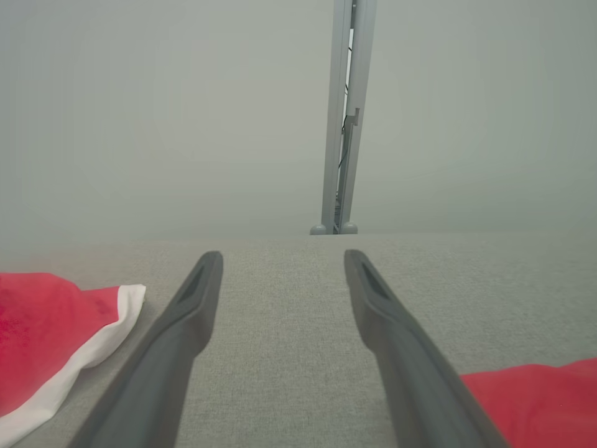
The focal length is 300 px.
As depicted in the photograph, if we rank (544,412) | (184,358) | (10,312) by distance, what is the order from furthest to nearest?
(10,312)
(544,412)
(184,358)

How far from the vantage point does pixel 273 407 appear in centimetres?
20.0

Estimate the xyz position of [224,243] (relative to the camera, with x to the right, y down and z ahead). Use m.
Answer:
(-0.101, 0.027, 0.416)

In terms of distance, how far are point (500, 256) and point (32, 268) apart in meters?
0.596

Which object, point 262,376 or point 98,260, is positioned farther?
point 98,260

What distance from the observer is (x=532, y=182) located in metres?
0.704

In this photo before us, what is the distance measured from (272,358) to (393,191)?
0.560 m

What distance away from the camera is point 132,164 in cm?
63.9

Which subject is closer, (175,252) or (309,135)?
(175,252)

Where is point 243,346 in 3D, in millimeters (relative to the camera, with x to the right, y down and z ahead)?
(-45, 101, 246)

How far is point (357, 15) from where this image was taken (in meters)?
0.553

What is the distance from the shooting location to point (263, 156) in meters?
0.648

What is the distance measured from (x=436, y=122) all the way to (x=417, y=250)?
1.193 ft

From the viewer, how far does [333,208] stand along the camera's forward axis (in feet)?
2.357

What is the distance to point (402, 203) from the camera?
2.372 ft

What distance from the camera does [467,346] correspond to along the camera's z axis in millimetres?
247

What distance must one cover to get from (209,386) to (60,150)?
650mm

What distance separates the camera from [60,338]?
211 millimetres

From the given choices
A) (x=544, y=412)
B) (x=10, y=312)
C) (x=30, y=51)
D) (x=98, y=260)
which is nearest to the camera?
(x=544, y=412)

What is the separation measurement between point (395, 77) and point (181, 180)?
482mm

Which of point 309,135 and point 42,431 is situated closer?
point 42,431

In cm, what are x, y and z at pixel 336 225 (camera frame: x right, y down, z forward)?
(9.1, 0.5, 75.2)

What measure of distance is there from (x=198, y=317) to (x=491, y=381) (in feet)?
0.683
